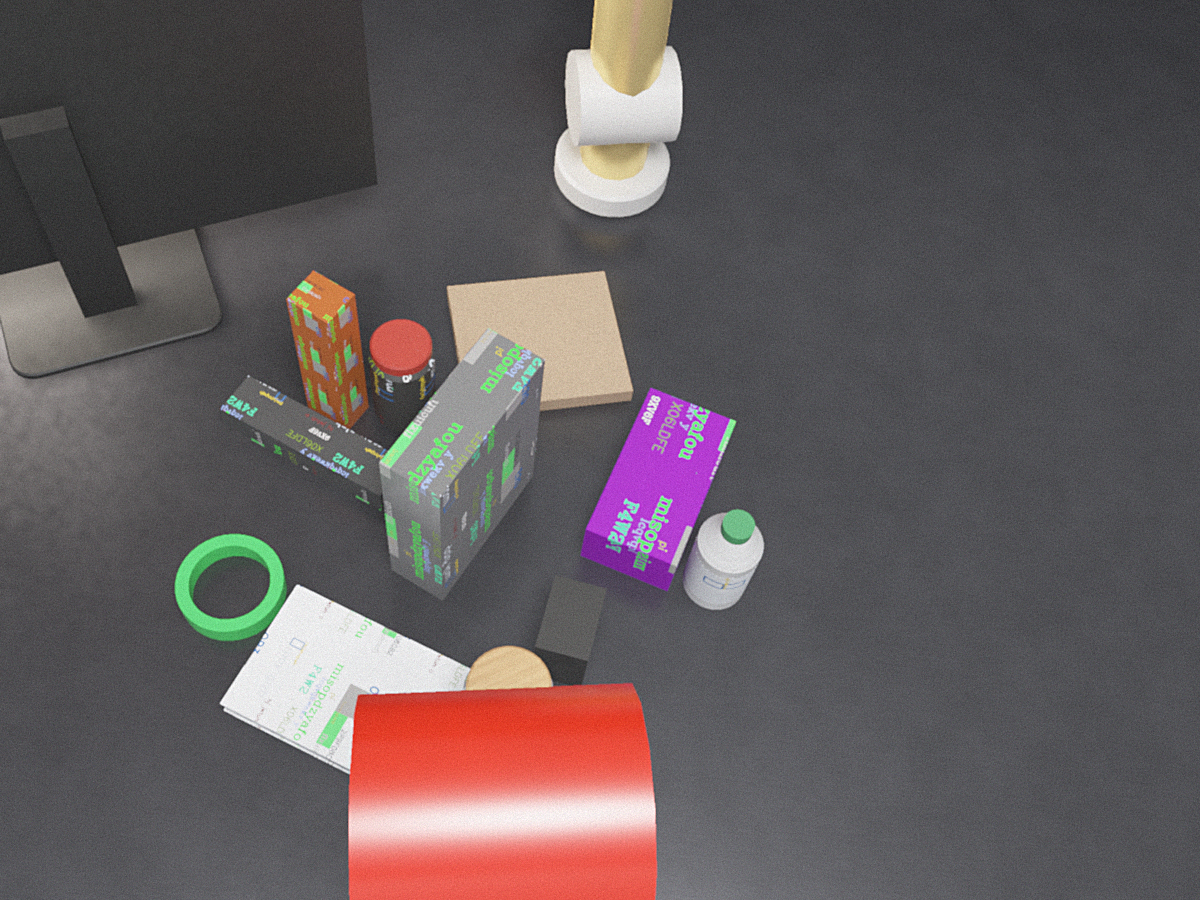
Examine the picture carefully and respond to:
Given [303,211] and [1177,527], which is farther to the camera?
[303,211]

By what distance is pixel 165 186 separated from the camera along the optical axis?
1242 millimetres

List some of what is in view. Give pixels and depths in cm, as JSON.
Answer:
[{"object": "box", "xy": [551, 331], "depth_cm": 135.8}]

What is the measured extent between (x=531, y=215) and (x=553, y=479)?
13.81 inches

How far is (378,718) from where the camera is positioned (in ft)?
1.648

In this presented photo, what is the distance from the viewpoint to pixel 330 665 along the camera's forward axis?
3.779 ft

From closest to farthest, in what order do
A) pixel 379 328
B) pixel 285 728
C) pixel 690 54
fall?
1. pixel 285 728
2. pixel 379 328
3. pixel 690 54

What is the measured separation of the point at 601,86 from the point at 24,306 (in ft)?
2.158

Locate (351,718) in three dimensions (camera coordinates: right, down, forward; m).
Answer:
(-0.226, 0.244, 1.130)

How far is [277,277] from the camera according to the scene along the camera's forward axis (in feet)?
4.535

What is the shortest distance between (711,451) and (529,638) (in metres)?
0.261

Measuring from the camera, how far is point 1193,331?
147.4cm

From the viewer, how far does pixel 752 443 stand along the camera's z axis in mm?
1338

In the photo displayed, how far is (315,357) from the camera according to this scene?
1.190m

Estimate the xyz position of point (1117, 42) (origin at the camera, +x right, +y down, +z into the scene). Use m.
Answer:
(0.712, -0.561, 1.710)

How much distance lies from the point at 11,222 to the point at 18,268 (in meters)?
0.069

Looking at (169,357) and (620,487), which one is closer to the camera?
(620,487)

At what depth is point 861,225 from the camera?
1503 mm
